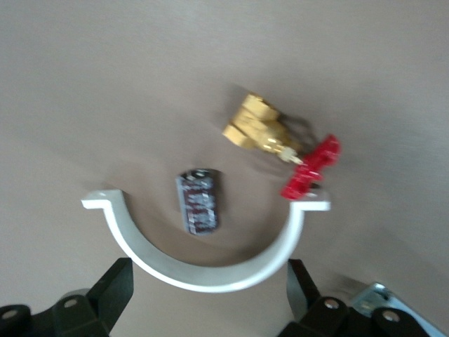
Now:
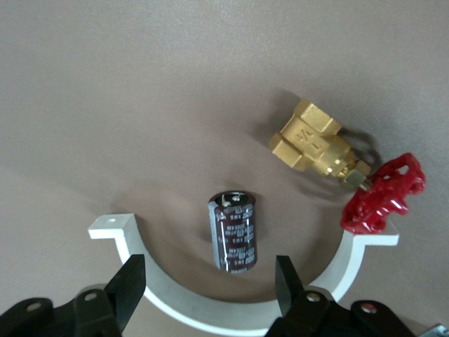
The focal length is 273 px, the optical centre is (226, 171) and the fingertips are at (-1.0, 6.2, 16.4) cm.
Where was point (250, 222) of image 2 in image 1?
[210, 193]
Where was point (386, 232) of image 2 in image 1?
[318, 199]
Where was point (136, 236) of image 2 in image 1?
[122, 208]
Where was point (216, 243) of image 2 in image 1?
[183, 210]
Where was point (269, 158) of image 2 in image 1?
[226, 140]
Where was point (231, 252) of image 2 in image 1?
[195, 217]
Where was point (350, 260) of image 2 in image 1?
[292, 224]
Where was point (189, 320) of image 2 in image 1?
[167, 278]
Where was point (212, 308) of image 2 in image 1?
[187, 270]
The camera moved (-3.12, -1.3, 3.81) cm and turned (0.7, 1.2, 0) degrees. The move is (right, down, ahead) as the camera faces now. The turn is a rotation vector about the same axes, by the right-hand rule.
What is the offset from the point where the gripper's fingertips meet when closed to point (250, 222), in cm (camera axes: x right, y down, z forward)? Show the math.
Same point in image 1: (210, 193)
Lens distortion: small
Without the rotation = (210, 193) rotated by (-0.7, -1.2, 0) degrees = (204, 196)
Disparity in x = 204 - 250 = -46 px
Pixels from centre = 204 - 226 = -22 px
Depth = (focal length * move right - pixels from centre * move ahead) / disparity = (273 * (-3.12) - (-22) * 3.81) / (-46) = (-851.76 - (-83.82)) / (-46) = -767.94 / (-46) = 16.7 cm
Right of the camera = (x - centre x) * depth / focal length = (250 - 226) * 16.7 / 273 = 1.5 cm
Down from the camera = (y - centre y) * depth / focal length = (222 - 171) * 16.7 / 273 = 3.1 cm
From the fingertips = (right, down, depth) - fingertips = (1.5, 3.1, 16.7) - (-1.0, 6.2, 16.4) = (2.5, -3.1, 0.3) cm
Between the fingers? no
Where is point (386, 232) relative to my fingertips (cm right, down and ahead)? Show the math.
Same point in image 1: (318, 199)
Lens distortion: small
Without the rotation = (318, 199) rotated by (-0.7, -1.2, 0) degrees = (312, 202)
Disparity in x = 312 - 386 = -74 px
Pixels from centre = 312 - 226 = 86 px
Depth = (focal length * move right - pixels from centre * move ahead) / disparity = (273 * (-3.12) - 86 * 3.81) / (-74) = (-851.76 - 327.66) / (-74) = -1179.42 / (-74) = 15.9 cm
Right of the camera = (x - centre x) * depth / focal length = (386 - 226) * 15.9 / 273 = 9.3 cm
Down from the camera = (y - centre y) * depth / focal length = (232 - 171) * 15.9 / 273 = 3.6 cm
From the fingertips = (right, down, depth) - fingertips = (9.3, 3.6, 15.9) - (-1.0, 6.2, 16.4) = (10.3, -2.6, -0.5) cm
Between the fingers? no
